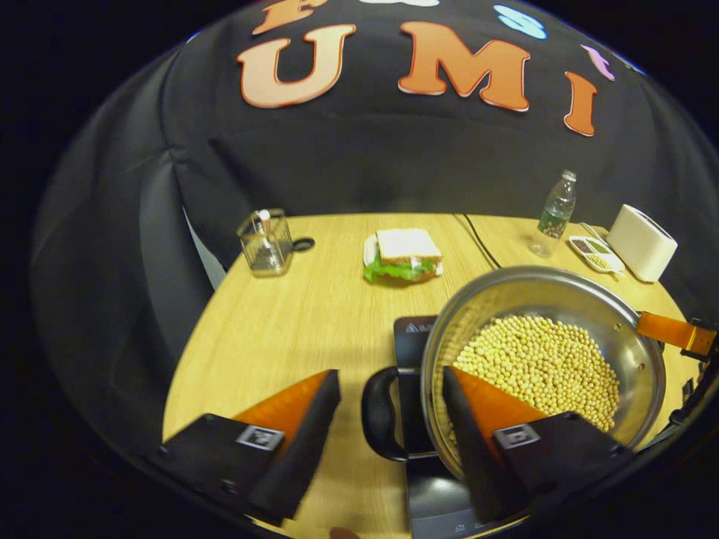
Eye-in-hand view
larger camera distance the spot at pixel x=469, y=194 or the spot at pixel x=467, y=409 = spot at pixel x=469, y=194
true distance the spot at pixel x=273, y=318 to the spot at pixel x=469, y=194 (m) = 0.619
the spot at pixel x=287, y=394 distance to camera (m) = 0.117
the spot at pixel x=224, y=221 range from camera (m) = 0.708
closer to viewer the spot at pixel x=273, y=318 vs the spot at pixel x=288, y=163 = spot at pixel x=273, y=318
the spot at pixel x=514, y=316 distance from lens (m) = 0.211
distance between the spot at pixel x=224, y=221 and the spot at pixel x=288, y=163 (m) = 0.326
